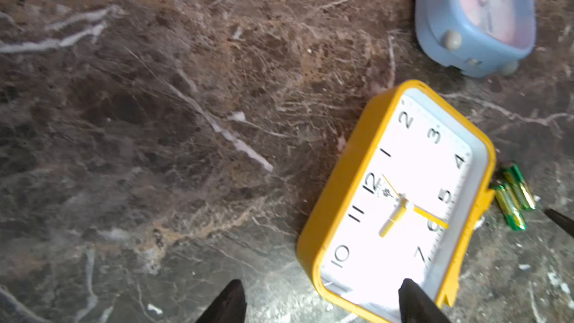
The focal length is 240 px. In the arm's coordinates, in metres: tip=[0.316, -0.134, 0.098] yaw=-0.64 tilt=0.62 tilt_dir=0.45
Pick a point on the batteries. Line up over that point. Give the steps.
Batteries: at (506, 197)
Spot straight below the gripper: (284, 238)
Error right in the image ~ 0.207 m
Error up in the image ~ 0.022 m
Image right, in the arm's axes = (cos(yaw), sin(yaw)) = (cos(-0.64), sin(-0.64)) = (0.802, -0.597)
Image up, in the arm's axes = (-sin(yaw), cos(yaw)) = (0.597, 0.802)
Move = error right * image right + error up * image up = 0.207 * (0.802, -0.597) + 0.022 * (0.597, 0.802) = (0.179, -0.106) m
Target = tip + move = (0.316, -0.134) + (0.179, -0.106) = (0.495, -0.240) m
Distance to move = sqrt(0.179**2 + (-0.106)**2) = 0.208 m
Lined up already (within 0.02 m)? 0.208 >= 0.02, so no
